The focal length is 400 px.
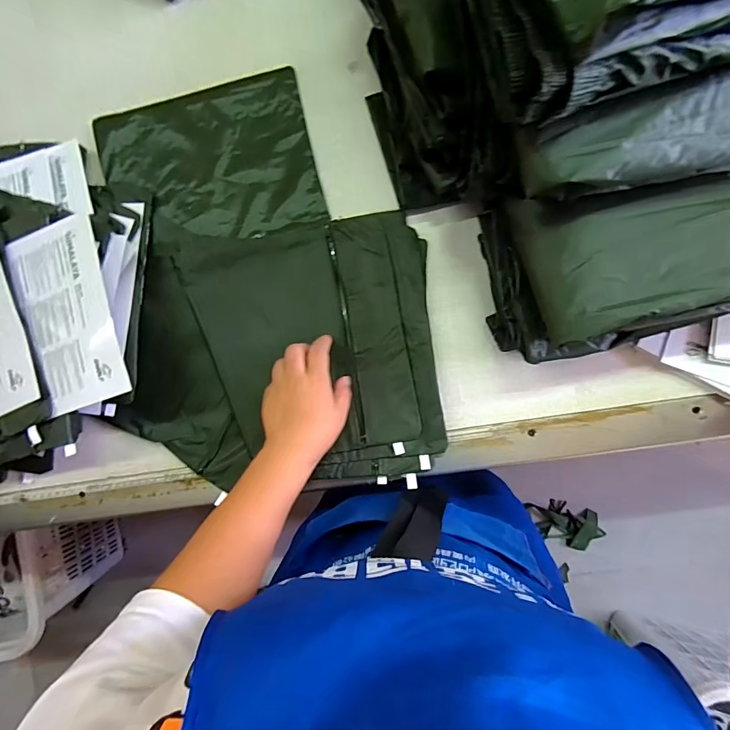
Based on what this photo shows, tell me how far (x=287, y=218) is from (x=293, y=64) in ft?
0.647

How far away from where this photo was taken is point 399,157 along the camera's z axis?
0.471m

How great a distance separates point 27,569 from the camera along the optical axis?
0.994 metres

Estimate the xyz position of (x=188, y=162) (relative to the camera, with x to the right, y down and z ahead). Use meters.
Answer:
(-0.229, -0.262, 0.520)

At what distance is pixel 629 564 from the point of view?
1236 mm

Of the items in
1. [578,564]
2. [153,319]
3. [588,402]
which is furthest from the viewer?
[578,564]

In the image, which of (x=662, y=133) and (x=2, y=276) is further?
(x=2, y=276)

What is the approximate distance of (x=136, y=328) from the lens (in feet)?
1.624

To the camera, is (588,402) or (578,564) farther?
(578,564)

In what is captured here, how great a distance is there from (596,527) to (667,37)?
134.6cm

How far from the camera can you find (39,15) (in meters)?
0.515

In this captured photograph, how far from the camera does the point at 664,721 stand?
0.164m

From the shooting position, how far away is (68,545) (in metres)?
1.081

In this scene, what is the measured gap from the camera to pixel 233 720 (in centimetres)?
16.8

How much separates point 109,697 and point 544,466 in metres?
1.286

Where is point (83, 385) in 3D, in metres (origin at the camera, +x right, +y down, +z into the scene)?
(-0.300, 0.022, 0.428)

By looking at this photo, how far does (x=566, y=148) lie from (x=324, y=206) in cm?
27.4

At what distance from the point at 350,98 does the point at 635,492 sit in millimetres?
1316

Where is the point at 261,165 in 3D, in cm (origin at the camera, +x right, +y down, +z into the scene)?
(-13.0, -25.1, 50.6)

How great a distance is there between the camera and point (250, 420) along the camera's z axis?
482 millimetres

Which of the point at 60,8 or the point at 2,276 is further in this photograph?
the point at 60,8

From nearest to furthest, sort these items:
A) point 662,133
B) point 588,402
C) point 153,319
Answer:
point 662,133
point 588,402
point 153,319

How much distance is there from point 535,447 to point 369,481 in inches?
7.76
